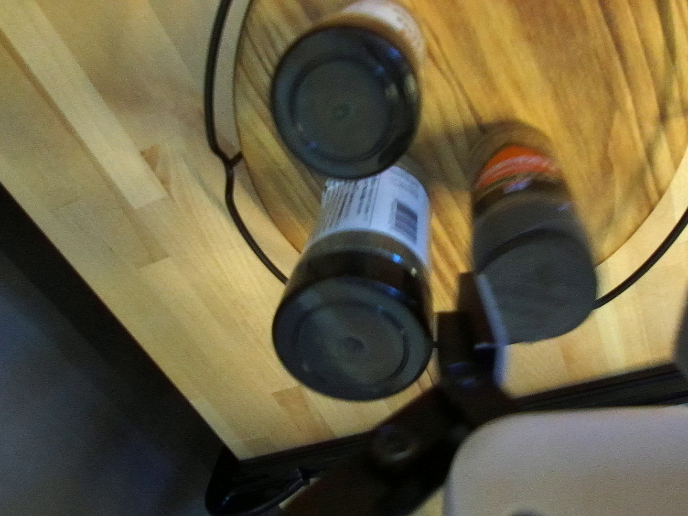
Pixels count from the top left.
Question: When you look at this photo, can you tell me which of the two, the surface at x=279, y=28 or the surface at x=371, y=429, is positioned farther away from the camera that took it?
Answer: The surface at x=371, y=429.

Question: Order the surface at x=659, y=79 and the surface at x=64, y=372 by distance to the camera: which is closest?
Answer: The surface at x=659, y=79.

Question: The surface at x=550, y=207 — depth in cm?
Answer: 17.1cm.

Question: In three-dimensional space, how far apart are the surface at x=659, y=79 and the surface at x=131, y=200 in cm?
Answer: 30.5cm.

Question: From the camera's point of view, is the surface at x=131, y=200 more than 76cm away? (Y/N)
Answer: N.

